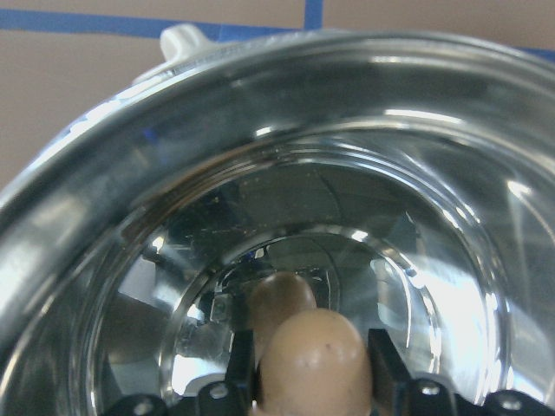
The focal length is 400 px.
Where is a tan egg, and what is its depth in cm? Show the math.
Location: (315, 363)
Endpoints: (260, 362), (368, 362)
Apparent size = 368 − 260 = 108 px
Real size ≈ 3.9 cm
Depth = focal length × real size / apparent size = 400 × 3.9 / 108 = 14.4 cm
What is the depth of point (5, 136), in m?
0.197
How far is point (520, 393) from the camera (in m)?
0.104
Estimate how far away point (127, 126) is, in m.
0.090
